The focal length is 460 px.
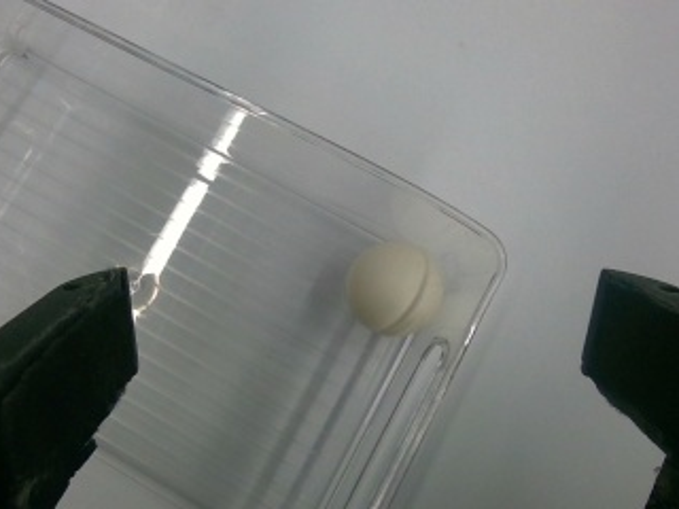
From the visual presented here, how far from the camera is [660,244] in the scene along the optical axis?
0.234 m

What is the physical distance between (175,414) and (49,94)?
176mm

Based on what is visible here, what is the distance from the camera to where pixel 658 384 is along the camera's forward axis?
7.6cm

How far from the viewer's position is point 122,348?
8.0 centimetres

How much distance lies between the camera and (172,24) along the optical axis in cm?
24.0

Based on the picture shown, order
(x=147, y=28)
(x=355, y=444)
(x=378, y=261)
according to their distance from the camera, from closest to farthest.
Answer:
1. (x=378, y=261)
2. (x=355, y=444)
3. (x=147, y=28)

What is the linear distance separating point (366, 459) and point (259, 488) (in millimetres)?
52

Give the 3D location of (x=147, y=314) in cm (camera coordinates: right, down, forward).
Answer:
(-9.4, 3.0, 22.1)

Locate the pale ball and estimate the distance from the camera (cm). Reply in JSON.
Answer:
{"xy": [397, 289], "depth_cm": 18.0}

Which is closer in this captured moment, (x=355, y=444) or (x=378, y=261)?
(x=378, y=261)

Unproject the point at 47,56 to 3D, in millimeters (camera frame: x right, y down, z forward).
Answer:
(-155, -105, 236)

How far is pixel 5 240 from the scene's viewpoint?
22.2 cm

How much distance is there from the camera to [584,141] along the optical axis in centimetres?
23.9

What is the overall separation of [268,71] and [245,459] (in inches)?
7.64

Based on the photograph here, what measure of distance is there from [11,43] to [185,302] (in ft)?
0.556

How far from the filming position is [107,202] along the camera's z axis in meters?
0.226

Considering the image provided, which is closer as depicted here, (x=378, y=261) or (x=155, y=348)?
(x=378, y=261)

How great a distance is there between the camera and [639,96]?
24.3 centimetres
